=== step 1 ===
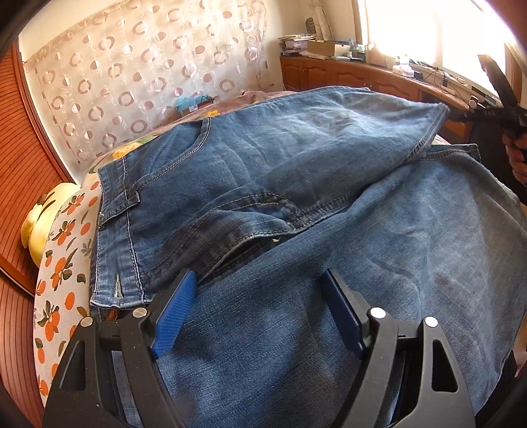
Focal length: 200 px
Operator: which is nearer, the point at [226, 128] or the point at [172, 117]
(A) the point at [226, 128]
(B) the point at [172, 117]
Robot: (A) the point at [226, 128]
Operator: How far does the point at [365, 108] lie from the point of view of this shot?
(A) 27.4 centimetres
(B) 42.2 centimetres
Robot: (A) 27.4 centimetres
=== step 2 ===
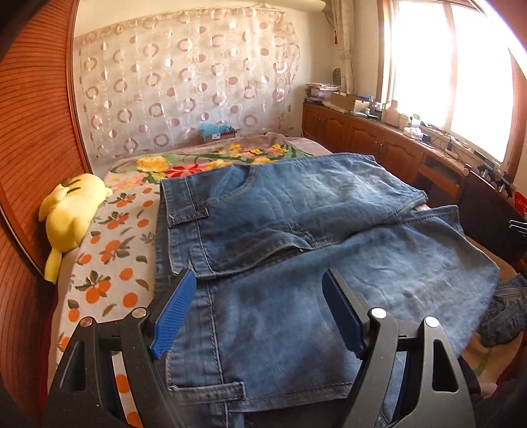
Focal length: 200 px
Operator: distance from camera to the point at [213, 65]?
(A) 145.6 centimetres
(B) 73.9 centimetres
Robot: (A) 145.6 centimetres
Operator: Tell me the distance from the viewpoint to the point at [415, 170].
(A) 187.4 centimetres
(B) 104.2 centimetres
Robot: (B) 104.2 centimetres
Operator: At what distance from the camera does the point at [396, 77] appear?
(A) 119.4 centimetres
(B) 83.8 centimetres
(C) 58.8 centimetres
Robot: (A) 119.4 centimetres
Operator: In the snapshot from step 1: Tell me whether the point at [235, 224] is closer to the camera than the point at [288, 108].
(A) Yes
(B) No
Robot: (A) Yes
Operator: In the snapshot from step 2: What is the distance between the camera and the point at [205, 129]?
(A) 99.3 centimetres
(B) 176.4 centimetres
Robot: (B) 176.4 centimetres
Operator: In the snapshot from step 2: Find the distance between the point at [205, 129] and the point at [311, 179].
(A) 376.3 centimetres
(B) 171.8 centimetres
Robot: (B) 171.8 centimetres
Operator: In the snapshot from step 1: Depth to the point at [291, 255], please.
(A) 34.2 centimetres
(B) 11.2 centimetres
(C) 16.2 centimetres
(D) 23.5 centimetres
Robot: (B) 11.2 centimetres
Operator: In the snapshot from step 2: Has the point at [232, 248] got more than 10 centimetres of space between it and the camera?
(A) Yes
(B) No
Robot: (A) Yes
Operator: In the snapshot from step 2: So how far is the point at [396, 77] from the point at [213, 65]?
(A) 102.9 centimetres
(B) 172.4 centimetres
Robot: (B) 172.4 centimetres
